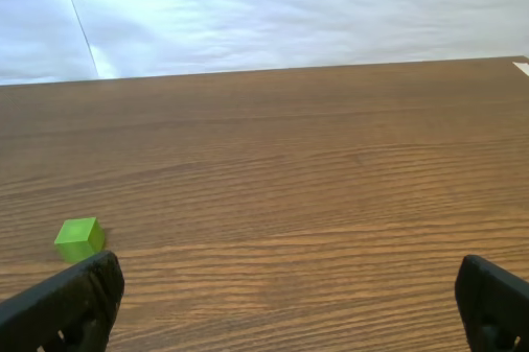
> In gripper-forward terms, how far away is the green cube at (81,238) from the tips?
14.7 centimeters
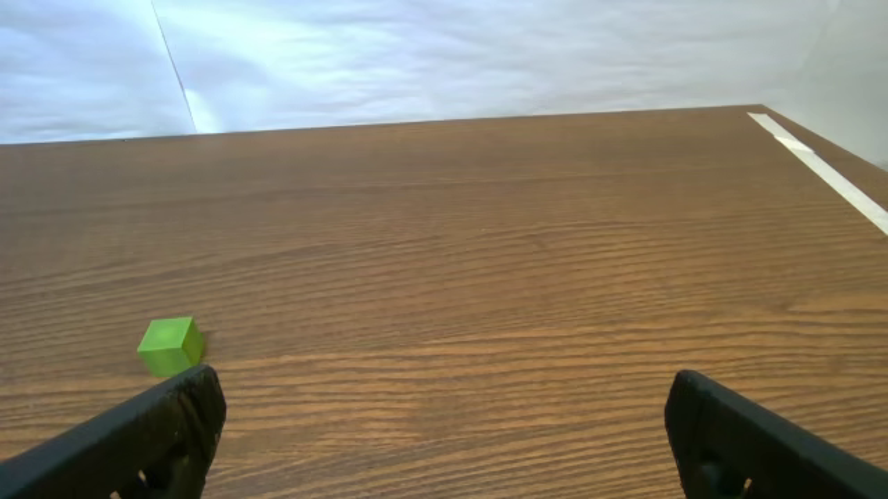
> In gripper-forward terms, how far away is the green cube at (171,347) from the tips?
14.7 centimeters
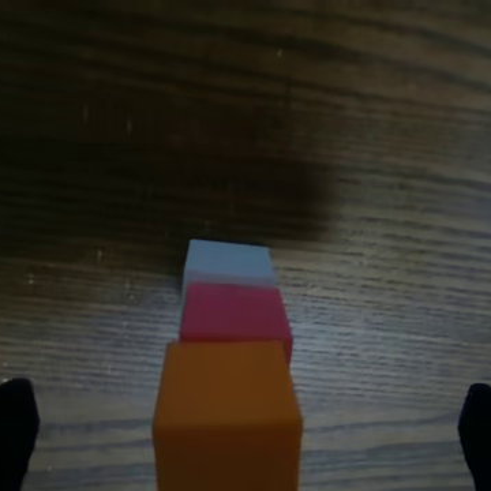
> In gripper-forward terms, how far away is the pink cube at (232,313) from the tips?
2.0 centimeters
